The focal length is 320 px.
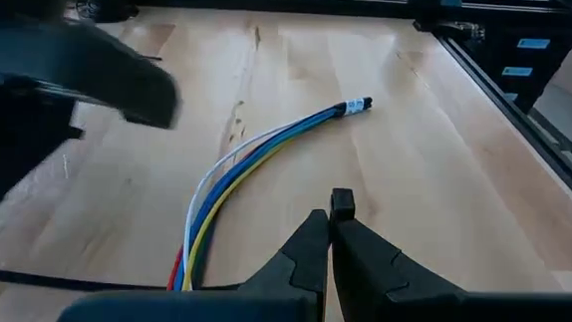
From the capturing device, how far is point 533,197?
19.5 cm

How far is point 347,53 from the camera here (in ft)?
1.13

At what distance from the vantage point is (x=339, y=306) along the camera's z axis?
142 mm

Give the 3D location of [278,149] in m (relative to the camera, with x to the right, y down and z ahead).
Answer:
(-0.005, -0.008, 0.221)

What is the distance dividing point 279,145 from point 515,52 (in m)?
0.43

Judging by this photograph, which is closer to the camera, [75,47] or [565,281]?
[75,47]

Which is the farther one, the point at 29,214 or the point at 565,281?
the point at 29,214

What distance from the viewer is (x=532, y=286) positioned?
151mm

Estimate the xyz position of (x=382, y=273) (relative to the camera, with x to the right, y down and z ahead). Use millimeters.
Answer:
(19, 22, 63)

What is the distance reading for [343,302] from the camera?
0.281 feet

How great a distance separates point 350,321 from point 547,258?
14.7 cm

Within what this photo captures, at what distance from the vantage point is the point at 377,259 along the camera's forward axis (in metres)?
0.07

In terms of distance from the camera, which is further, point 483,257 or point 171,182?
point 171,182

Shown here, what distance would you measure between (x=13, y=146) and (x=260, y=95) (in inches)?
6.91

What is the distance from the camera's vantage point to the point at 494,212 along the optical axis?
18.5 cm

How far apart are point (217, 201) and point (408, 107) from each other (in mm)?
180

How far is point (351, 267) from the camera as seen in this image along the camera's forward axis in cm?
7.6

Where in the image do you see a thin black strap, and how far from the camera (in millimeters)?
(59, 281), 147 millimeters

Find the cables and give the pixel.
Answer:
(264, 146)
